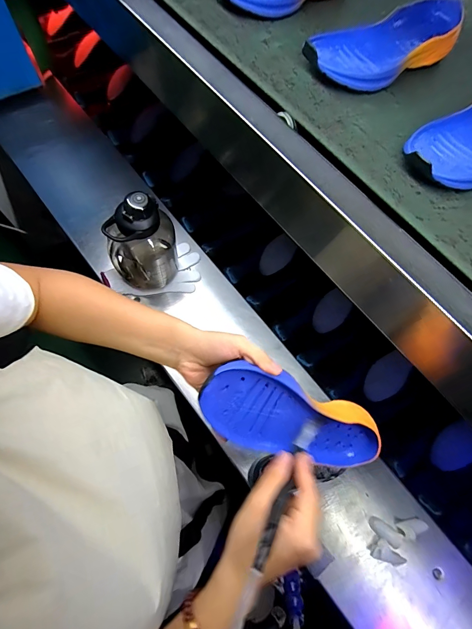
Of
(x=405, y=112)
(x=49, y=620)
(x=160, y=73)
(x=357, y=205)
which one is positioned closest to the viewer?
(x=49, y=620)

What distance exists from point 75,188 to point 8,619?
0.911 meters

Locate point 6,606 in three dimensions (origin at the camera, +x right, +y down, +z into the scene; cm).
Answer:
(-10.8, 13.8, 15.2)

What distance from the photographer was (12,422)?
0.205 meters

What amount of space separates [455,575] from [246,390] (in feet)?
2.089

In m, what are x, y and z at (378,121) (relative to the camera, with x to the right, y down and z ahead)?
(0.180, -0.245, 0.409)

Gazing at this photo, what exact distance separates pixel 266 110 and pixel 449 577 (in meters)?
0.852

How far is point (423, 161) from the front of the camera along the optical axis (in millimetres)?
341

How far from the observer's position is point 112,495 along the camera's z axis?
0.818ft

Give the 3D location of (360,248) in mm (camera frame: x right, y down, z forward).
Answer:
(288, -153, 747)

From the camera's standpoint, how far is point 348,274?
764 mm

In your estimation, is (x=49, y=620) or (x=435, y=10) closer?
(x=49, y=620)

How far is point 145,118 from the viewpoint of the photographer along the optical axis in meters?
0.922

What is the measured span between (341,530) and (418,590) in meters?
0.169

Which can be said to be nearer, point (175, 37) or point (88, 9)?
point (175, 37)

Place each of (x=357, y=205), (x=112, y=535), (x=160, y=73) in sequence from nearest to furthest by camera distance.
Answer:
(x=112, y=535) → (x=357, y=205) → (x=160, y=73)

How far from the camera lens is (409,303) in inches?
25.58

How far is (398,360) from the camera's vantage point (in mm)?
740

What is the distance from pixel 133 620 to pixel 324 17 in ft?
2.495

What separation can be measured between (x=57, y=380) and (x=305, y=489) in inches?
9.35

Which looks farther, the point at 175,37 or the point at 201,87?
the point at 201,87

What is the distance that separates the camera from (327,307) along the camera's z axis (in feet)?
2.580

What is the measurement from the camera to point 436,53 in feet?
1.489
